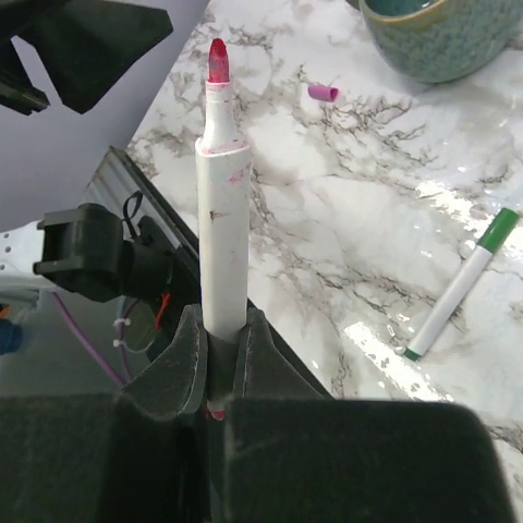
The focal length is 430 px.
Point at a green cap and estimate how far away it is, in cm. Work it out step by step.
Pixel: (505, 220)
Edge pixels: (486, 249), (513, 210)
Apparent size = √((513 − 486)² + (249 − 210)²) = 47 px
True size ≈ 3.1 cm
Distance from the camera = focal length × true size ÷ apparent size = 430 × 3.1 ÷ 47 = 28.4 cm
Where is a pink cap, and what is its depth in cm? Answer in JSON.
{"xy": [324, 93], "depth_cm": 41.6}
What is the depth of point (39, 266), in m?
0.40
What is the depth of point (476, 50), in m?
0.29
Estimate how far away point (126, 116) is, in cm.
68.5
